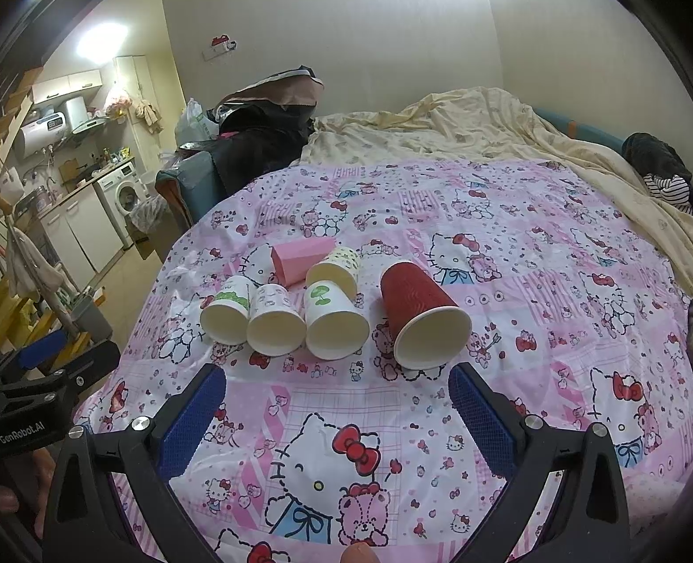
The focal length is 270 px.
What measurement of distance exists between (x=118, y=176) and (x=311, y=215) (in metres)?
2.719

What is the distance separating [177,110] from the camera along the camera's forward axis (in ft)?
8.176

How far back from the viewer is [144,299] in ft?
4.408

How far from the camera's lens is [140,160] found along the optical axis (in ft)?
6.923

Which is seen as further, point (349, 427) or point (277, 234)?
point (277, 234)

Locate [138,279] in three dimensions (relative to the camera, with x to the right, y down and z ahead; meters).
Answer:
(-1.504, -0.028, 1.550)

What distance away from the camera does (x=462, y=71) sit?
1.188 m

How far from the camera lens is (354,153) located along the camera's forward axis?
1.036 meters

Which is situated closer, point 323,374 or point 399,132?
point 323,374

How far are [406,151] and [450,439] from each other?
1.002 m

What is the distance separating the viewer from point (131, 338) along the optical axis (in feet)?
1.246

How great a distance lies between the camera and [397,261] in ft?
1.440

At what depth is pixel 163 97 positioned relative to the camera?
220.9 centimetres

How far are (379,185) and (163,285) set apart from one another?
57.5 centimetres

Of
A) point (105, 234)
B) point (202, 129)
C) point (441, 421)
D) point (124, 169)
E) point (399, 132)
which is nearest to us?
point (441, 421)

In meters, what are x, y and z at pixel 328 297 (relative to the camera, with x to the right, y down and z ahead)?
(-0.020, 0.018, 0.306)

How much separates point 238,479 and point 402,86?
1815 millimetres
